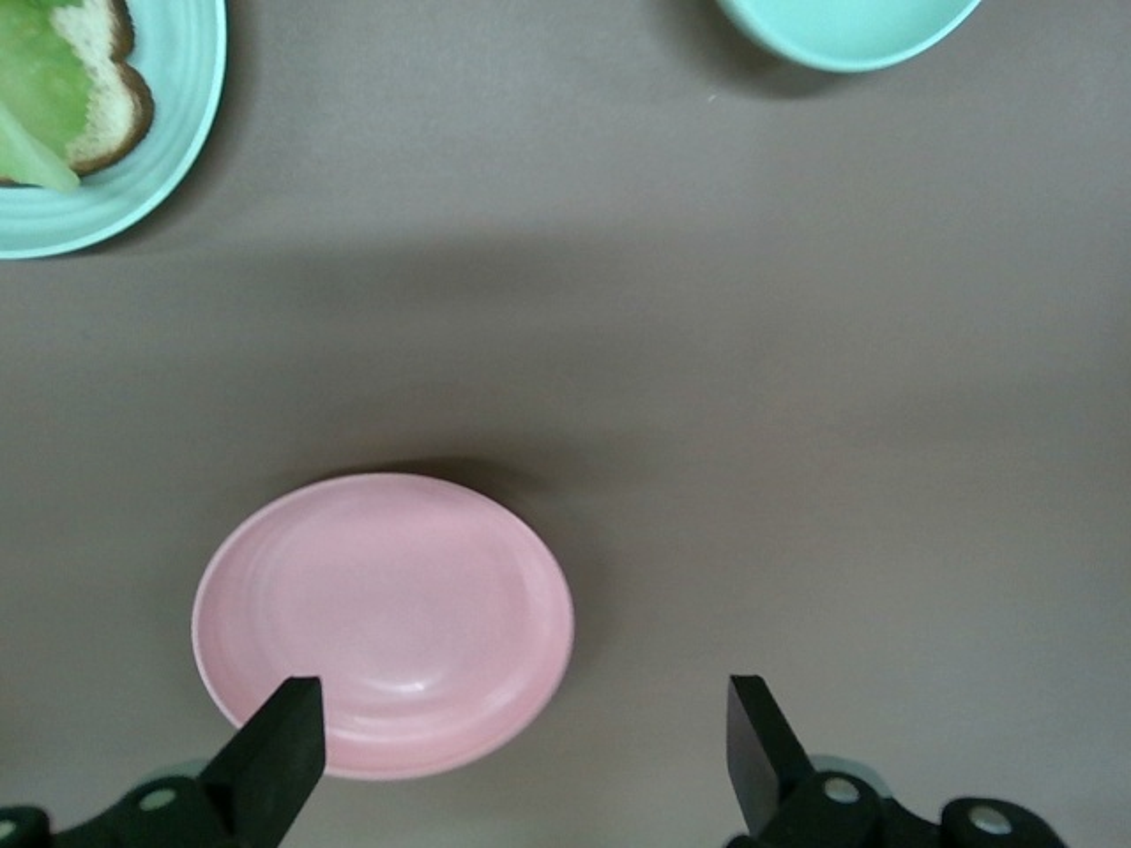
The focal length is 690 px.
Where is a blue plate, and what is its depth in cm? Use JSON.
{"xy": [179, 53], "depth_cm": 27.2}
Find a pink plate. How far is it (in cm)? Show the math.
Position in the image: (398, 587)
Edges: (193, 626), (571, 626)
Size in pixels = 571 - 193 = 378 px
Physical size ≈ 19.6 cm
Depth = focal length × physical size / size in pixels = 690 × 19.6 / 378 = 35.8 cm
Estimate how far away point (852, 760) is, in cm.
49.3
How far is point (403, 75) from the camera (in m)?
0.295
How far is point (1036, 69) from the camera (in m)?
0.336
